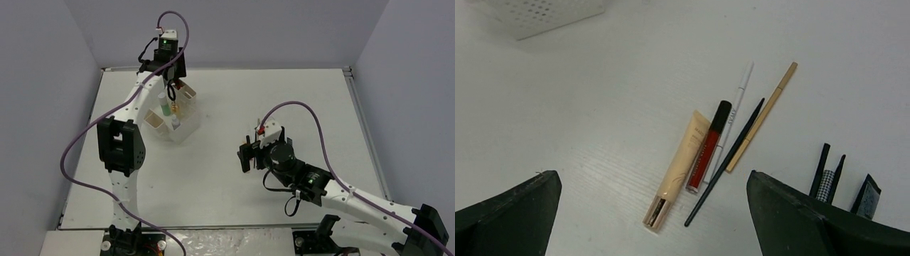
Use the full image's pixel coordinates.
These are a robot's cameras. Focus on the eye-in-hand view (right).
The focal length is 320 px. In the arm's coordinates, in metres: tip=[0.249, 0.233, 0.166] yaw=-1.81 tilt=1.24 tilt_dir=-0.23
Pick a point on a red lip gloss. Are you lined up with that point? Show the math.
Red lip gloss: pixel (710, 147)
Spot straight below the gripper: (661, 218)
Error right in the image ≈ 0.050 m
Error up in the image ≈ 0.070 m
Image right, in the arm's axes = (cos(yaw), sin(yaw)) = (cos(-1.81), sin(-1.81)) = (-0.237, -0.972)
Image up, in the arm's axes = (-sin(yaw), cos(yaw)) = (0.972, -0.237)
Move = error right × image right + error up × image up = 0.050 × (-0.237, -0.972) + 0.070 × (0.972, -0.237) = (0.056, -0.065) m
Goal = tip + move = (0.249, 0.233) + (0.056, -0.065) = (0.305, 0.168) m
Length of the move = √(0.056² + (-0.065)²) = 0.086 m
Lined up (within 0.02 m)? 0.086 ≥ 0.02, so no
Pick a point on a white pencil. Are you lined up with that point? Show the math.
White pencil: pixel (737, 103)
Spot straight below the gripper: (661, 218)
Error right in the image ≈ 0.083 m
Error up in the image ≈ 0.122 m
Image right, in the arm's axes = (cos(yaw), sin(yaw)) = (cos(-1.81), sin(-1.81)) = (-0.237, -0.972)
Image up, in the arm's axes = (-sin(yaw), cos(yaw)) = (0.972, -0.237)
Move = error right × image right + error up × image up = 0.083 × (-0.237, -0.972) + 0.122 × (0.972, -0.237) = (0.099, -0.110) m
Goal = tip + move = (0.249, 0.233) + (0.099, -0.110) = (0.348, 0.123) m
Length of the move = √(0.099² + (-0.110)²) = 0.148 m
Lined up (within 0.02 m)? 0.148 ≥ 0.02, so no
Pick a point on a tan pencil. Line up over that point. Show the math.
Tan pencil: pixel (762, 115)
Spot straight below the gripper: (661, 218)
Error right in the image ≈ 0.107 m
Error up in the image ≈ 0.105 m
Image right, in the arm's axes = (cos(yaw), sin(yaw)) = (cos(-1.81), sin(-1.81)) = (-0.237, -0.972)
Image up, in the arm's axes = (-sin(yaw), cos(yaw)) = (0.972, -0.237)
Move = error right × image right + error up × image up = 0.107 × (-0.237, -0.972) + 0.105 × (0.972, -0.237) = (0.077, -0.129) m
Goal = tip + move = (0.249, 0.233) + (0.077, -0.129) = (0.326, 0.104) m
Length of the move = √(0.077² + (-0.129)²) = 0.150 m
Lined up before moving (within 0.02 m)? 0.150 ≥ 0.02, so no
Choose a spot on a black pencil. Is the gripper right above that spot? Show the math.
Black pencil: pixel (726, 163)
Spot straight below the gripper: (661, 218)
Error right in the image ≈ 0.066 m
Error up in the image ≈ 0.055 m
Image right, in the arm's axes = (cos(yaw), sin(yaw)) = (cos(-1.81), sin(-1.81)) = (-0.237, -0.972)
Image up, in the arm's axes = (-sin(yaw), cos(yaw)) = (0.972, -0.237)
Move = error right × image right + error up × image up = 0.066 × (-0.237, -0.972) + 0.055 × (0.972, -0.237) = (0.038, -0.077) m
Goal = tip + move = (0.249, 0.233) + (0.038, -0.077) = (0.287, 0.156) m
Length of the move = √(0.038² + (-0.077)²) = 0.086 m
Lined up (within 0.02 m)? 0.086 ≥ 0.02, so no
